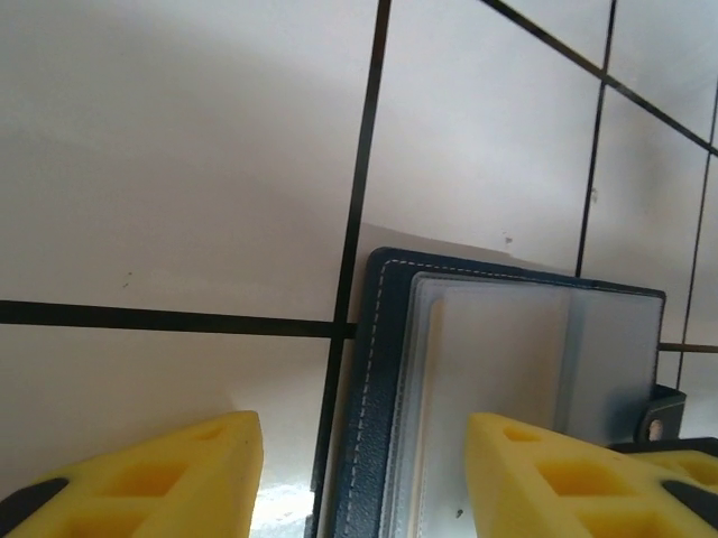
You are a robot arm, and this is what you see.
**The gripper needs to line up with the card holder at column 505, row 392; what side-to-side move does that take?
[a] 0.042 m to the left
[b] 0.042 m to the right**
[b] 0.042 m to the right

**What forward advance puts the fingertips level with the card holder at column 505, row 392?
[a] 0.145 m
[b] 0.031 m
[c] 0.014 m
[d] 0.067 m**
[b] 0.031 m

